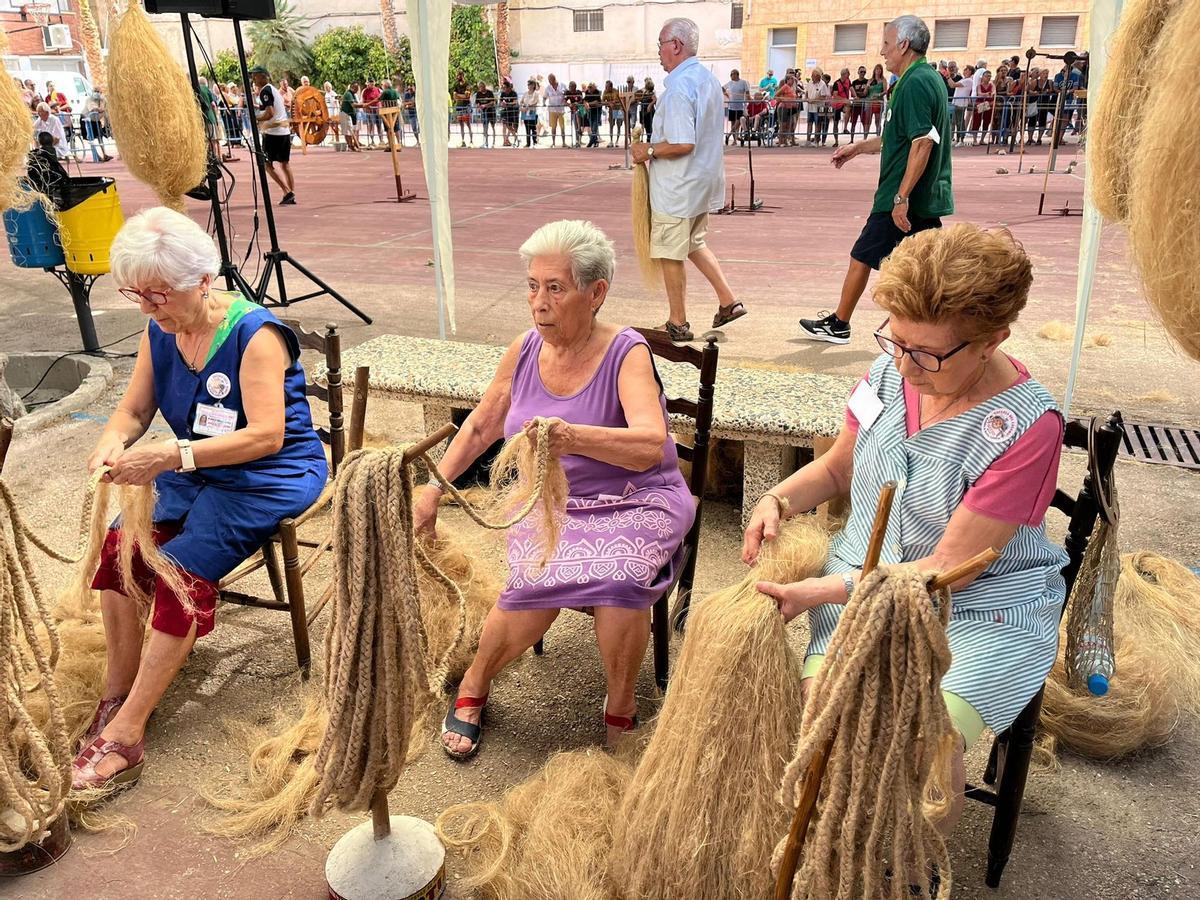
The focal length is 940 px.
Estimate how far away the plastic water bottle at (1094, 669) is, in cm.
213.1
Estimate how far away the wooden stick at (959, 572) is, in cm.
129.1
